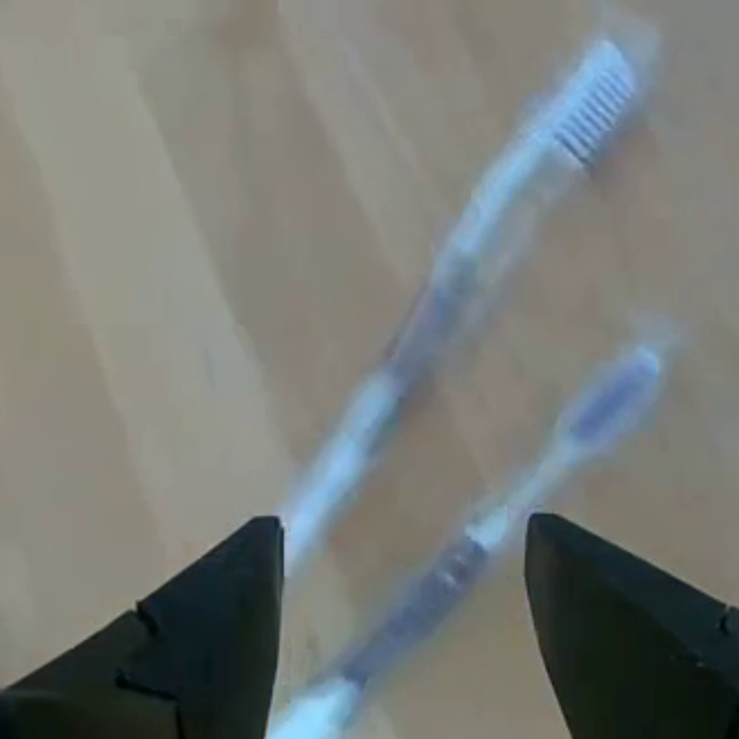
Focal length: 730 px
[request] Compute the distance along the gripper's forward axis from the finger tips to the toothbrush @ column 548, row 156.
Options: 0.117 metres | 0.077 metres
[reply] 0.117 metres
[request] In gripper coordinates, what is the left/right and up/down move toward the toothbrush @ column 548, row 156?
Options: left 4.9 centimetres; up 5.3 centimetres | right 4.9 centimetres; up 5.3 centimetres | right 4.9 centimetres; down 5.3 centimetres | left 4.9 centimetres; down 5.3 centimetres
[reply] right 4.9 centimetres; up 5.3 centimetres
